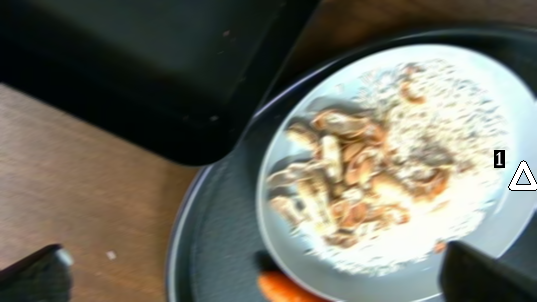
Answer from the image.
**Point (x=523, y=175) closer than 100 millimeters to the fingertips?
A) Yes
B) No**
B)

